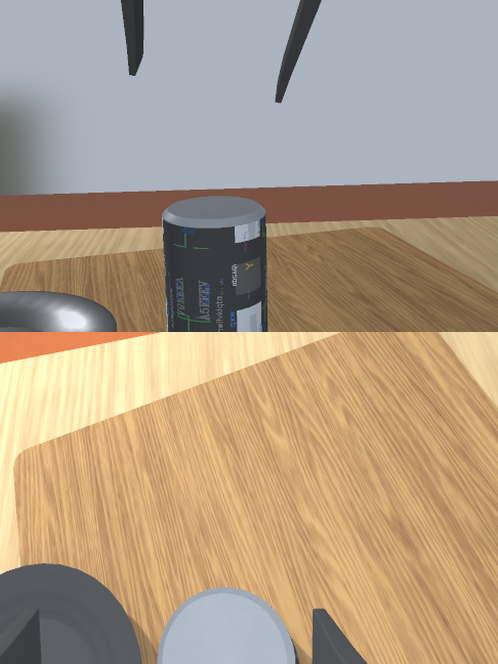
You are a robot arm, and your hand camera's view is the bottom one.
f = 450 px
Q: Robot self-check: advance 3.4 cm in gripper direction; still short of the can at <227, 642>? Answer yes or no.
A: Yes.
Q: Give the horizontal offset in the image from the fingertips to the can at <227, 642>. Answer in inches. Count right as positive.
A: 1
